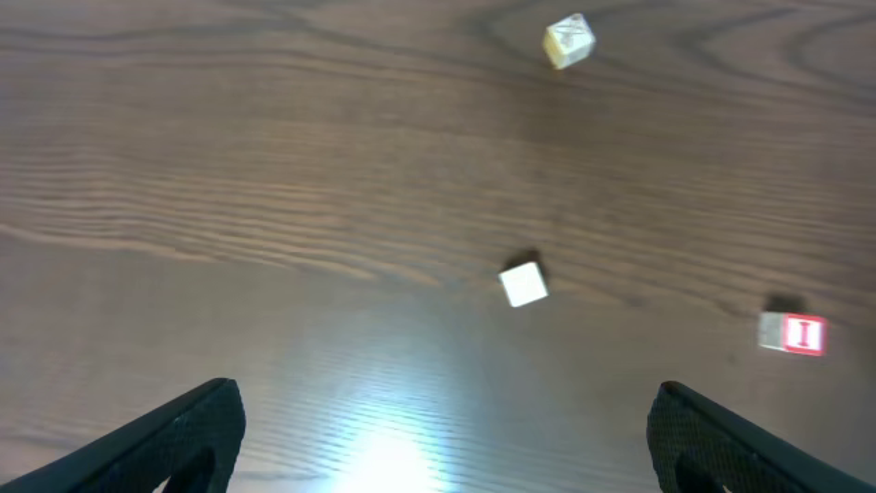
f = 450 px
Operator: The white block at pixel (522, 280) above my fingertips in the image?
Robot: yes
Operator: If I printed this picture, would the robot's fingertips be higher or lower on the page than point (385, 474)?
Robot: higher
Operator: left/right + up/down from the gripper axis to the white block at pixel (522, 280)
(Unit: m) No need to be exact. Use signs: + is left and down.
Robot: (-0.07, 0.12)
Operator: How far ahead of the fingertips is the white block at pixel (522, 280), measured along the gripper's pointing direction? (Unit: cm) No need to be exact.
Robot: 25
